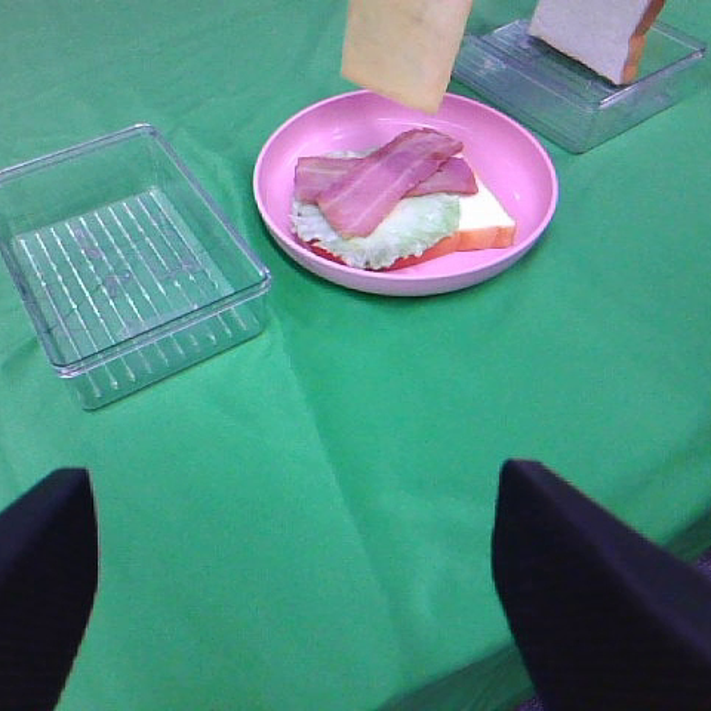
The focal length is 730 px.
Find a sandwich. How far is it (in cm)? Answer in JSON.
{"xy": [399, 206], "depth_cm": 49.7}
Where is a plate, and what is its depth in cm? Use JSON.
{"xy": [507, 156], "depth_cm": 54.3}
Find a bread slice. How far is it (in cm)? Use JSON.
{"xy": [602, 33], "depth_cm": 61.3}
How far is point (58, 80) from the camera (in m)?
0.667
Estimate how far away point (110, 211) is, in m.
0.545
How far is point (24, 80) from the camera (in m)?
0.670
